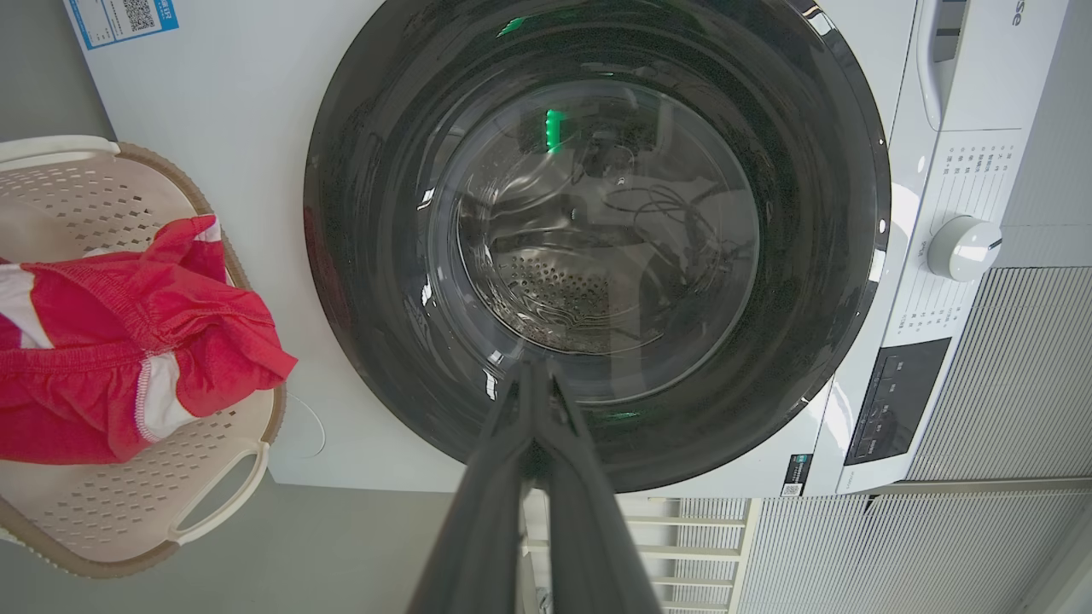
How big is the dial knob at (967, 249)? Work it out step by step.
Real size: about 4.9 cm
Opposite edges: (933, 238), (995, 259)
Apparent size = sqrt((995 - 933)^2 + (259 - 238)^2) = 65 px
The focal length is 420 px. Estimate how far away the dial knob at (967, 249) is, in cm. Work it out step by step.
Distance from the camera = focal length * real size / apparent size = 420 * 4.9 / 65 = 31.7 cm
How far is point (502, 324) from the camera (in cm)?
41.6
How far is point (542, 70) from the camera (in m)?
0.296
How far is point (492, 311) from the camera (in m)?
0.413
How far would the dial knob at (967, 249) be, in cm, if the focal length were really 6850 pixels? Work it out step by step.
Distance from the camera = focal length * real size / apparent size = 6850 * 4.9 / 65 = 516.4 cm
